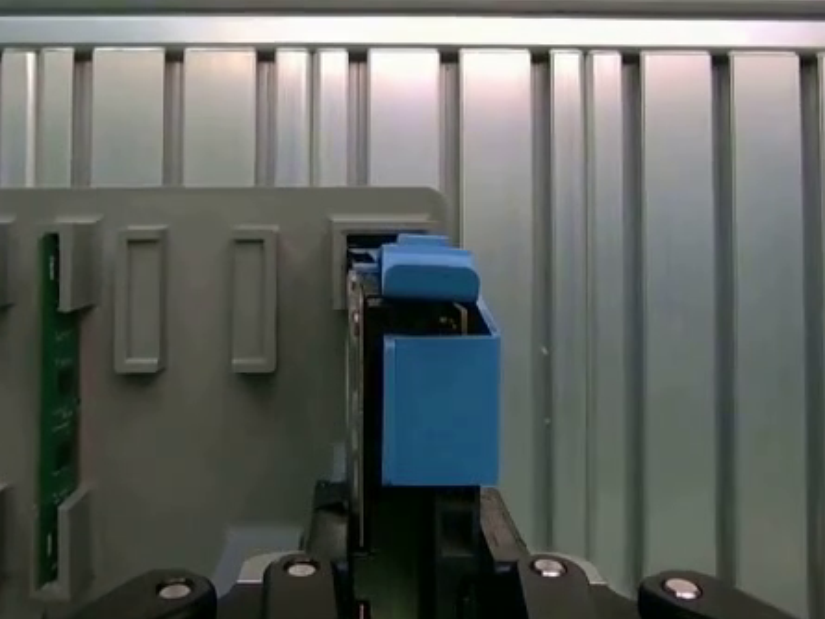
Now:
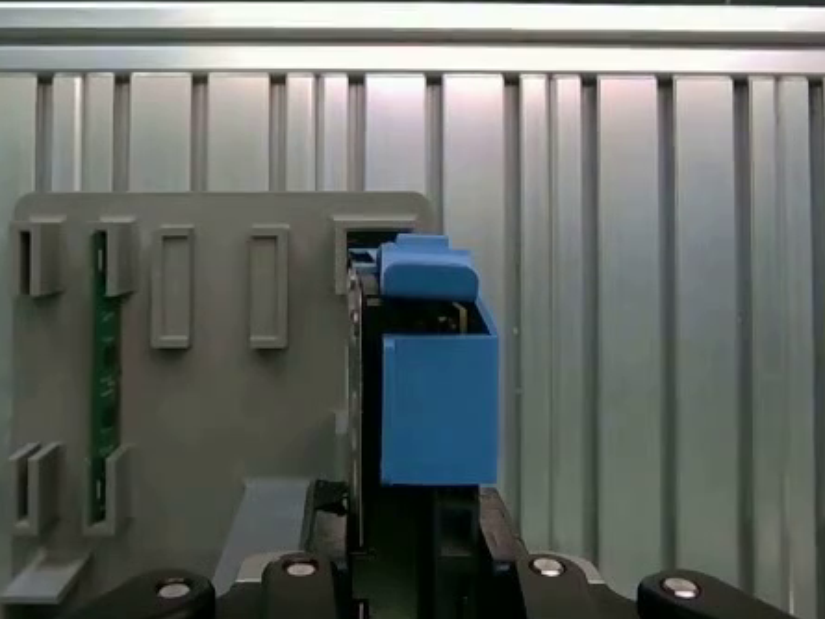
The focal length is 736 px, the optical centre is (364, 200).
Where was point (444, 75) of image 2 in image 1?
[461, 50]
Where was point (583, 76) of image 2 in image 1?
[623, 52]
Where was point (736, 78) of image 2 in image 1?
[803, 54]
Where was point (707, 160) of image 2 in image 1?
[769, 149]
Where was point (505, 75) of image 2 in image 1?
[532, 50]
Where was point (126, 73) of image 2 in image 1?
[88, 48]
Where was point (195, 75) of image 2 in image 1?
[169, 50]
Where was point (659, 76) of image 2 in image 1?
[712, 52]
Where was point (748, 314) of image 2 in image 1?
[817, 330]
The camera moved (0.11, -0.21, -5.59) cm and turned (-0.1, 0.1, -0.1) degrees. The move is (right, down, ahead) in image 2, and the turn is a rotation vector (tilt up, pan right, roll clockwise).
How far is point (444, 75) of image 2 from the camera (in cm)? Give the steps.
Match in image 1: (461, 50)
Lens distortion: small
Corrected for the turn = (461, 50) rotated by (0.1, -0.1, 0.1) degrees = (460, 49)
Parallax in y = 49 - 75 = -26 px
Pixels from centre = 49 - 200 = -151 px
Depth = (focal length × move down - pixels from centre × move ahead) / parallax = (736 × (-0.21) - (-151) × (-5.59)) / (-26) = (-154.56 - 844.09) / (-26) = -998.65 / (-26) = 38.4 cm
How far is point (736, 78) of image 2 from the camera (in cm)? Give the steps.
Match in image 1: (803, 54)
Lens distortion: small
Corrected for the turn = (803, 54) rotated by (0.1, -0.1, 0.1) degrees = (802, 54)
Parallax in x = 802 - 736 = 66 px
Pixels from centre = 802 - 364 = 438 px
Depth = (focal length × move right - pixels from centre × move ahead) / parallax = (736 × 0.11 - 438 × (-5.59)) / 66 = (80.96 - (-2448.42)) / 66 = 2529.38 / 66 = 38.3 cm
